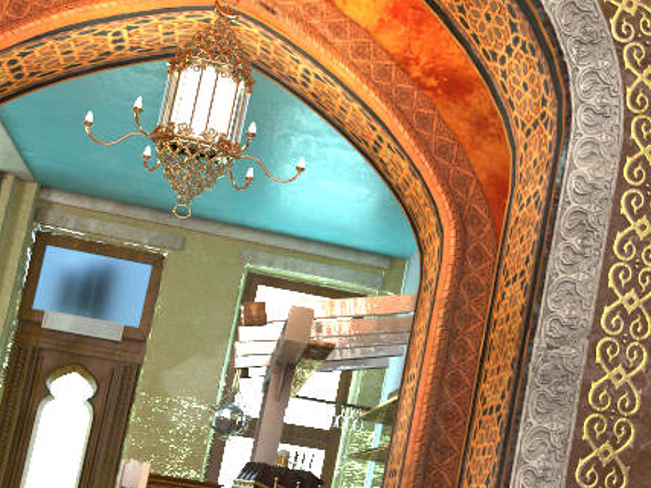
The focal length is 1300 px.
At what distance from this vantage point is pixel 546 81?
6.06 meters

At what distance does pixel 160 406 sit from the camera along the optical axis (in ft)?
53.5

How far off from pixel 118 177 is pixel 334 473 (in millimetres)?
4496

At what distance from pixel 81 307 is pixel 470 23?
35.2 ft

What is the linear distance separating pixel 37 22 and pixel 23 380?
27.0 feet

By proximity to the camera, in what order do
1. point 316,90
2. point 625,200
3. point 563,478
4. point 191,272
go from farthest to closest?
point 191,272 → point 316,90 → point 625,200 → point 563,478

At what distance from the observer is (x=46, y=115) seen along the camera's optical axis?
13267 mm

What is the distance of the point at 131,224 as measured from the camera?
16671 millimetres

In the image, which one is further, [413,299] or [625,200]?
[413,299]

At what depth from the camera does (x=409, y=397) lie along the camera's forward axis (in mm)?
9190

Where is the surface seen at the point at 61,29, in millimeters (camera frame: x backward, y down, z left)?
(-9121, -1371, 1681)

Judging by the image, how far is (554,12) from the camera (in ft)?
19.0

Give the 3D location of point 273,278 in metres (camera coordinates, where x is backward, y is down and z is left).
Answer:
(-16.83, 0.45, 0.60)

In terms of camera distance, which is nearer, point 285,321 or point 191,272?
point 285,321

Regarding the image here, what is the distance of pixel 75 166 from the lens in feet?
50.0

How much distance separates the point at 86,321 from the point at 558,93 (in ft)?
37.2

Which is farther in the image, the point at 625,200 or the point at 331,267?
the point at 331,267

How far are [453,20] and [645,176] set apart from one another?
5.17 ft

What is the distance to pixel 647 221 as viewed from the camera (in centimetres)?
574

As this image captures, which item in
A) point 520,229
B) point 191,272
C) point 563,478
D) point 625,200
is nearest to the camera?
point 563,478

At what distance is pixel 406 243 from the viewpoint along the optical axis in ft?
51.9

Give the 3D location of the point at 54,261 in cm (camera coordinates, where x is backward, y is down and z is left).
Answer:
(-1670, 25, 319)

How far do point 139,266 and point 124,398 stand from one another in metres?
1.64
